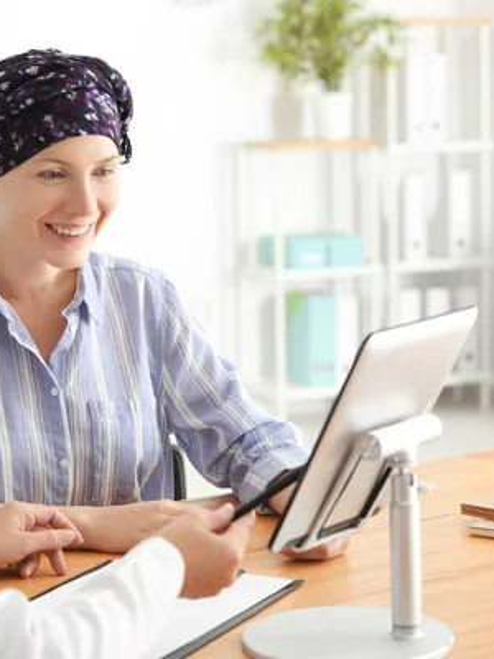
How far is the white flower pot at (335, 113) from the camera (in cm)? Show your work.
Edges: (335, 91), (335, 140)
Physical size ≈ 15.9 cm
Size in the image = 140 - 91 = 49 px
Focal length ≈ 2520 px
Depth = focal length · physical size / size in the image = 2520 · 15.9 / 49 = 817.7 cm
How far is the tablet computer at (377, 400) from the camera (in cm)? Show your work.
Edges: (475, 308), (273, 552)
Physical size ≈ 43.2 cm
Size in the image = √((475 - 273)² + (552 - 308)²) = 317 px
Depth = focal length · physical size / size in the image = 2520 · 43.2 / 317 = 343.4 cm
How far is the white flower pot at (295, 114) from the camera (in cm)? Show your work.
Edges: (295, 82), (295, 139)
Physical size ≈ 19.1 cm
Size in the image = 139 - 82 = 57 px
Depth = focal length · physical size / size in the image = 2520 · 19.1 / 57 = 844.4 cm
